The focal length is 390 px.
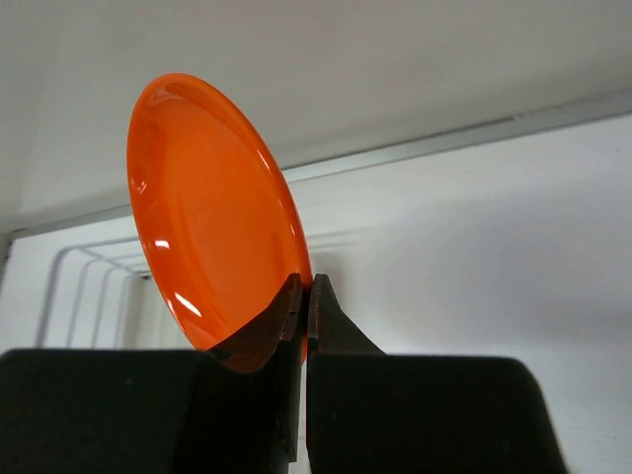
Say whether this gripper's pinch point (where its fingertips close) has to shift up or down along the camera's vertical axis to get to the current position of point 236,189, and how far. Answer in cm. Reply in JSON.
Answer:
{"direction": "up", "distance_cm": 4.0}

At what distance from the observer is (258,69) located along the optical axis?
0.351m

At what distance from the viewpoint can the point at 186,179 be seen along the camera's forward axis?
19.8 centimetres

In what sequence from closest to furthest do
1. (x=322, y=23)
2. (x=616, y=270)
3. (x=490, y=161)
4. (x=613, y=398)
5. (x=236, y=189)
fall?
(x=236, y=189) → (x=322, y=23) → (x=613, y=398) → (x=616, y=270) → (x=490, y=161)

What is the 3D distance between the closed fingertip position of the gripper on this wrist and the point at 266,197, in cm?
4.2

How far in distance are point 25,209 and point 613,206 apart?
86.3 cm

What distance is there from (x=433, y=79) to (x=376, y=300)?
23.6 cm

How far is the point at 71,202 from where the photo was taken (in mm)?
654

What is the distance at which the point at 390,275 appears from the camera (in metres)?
0.436

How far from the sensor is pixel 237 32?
1.013 feet

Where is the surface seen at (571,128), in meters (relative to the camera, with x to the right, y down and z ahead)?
(0.256, -0.110, 0.399)

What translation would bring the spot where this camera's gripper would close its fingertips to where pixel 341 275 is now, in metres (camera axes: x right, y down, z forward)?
(0.025, 0.029, 0.311)

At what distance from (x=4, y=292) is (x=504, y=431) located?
0.950 meters

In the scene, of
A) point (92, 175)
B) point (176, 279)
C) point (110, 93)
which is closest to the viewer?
point (176, 279)

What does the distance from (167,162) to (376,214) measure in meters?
0.299

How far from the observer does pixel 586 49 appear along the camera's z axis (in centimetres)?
33.5

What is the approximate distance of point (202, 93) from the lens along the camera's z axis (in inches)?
5.80

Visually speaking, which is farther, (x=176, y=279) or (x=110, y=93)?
(x=110, y=93)

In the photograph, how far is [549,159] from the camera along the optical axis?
39.9 cm

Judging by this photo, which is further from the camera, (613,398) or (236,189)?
(613,398)

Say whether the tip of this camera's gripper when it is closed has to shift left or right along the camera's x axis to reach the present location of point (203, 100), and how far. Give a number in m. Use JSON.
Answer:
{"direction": "left", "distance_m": 0.042}

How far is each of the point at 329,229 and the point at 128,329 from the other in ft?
1.019

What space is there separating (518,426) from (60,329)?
772 mm

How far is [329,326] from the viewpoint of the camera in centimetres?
9.1

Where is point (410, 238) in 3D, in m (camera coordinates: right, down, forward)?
(0.097, 0.005, 0.438)

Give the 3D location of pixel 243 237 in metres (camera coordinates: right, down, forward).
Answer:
(-0.039, 0.002, 0.185)
